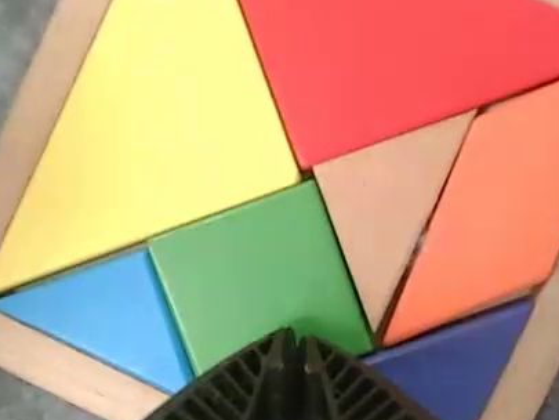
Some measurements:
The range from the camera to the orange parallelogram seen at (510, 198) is 0.120 m.
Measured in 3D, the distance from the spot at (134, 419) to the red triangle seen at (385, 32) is 0.093 m.
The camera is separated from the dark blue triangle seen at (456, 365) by 0.122 m.
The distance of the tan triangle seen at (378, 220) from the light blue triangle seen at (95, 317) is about 0.062 m.
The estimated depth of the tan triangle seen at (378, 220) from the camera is 0.124 m.
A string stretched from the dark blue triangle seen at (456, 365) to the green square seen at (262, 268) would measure 0.043 m.
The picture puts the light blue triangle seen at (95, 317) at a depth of 0.132 m.
